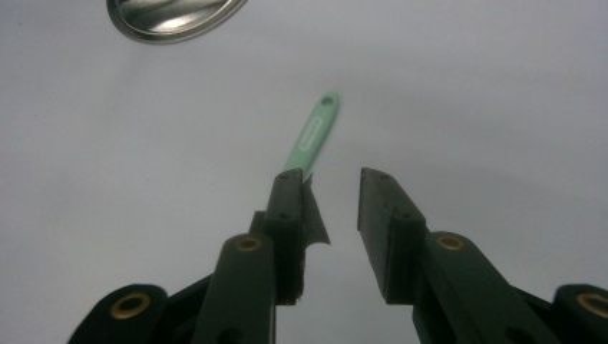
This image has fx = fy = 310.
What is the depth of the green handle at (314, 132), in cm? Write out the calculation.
True size ≈ 1.6 cm
Edge pixels: (303, 127), (325, 138)
Apparent size = √((325 − 303)² + (138 − 127)²) = 25 px
Depth = focal length × true size ÷ apparent size = 310 × 1.6 ÷ 25 = 19.8 cm
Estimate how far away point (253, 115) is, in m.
0.219
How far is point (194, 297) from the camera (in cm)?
6.3
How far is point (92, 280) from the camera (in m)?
0.207
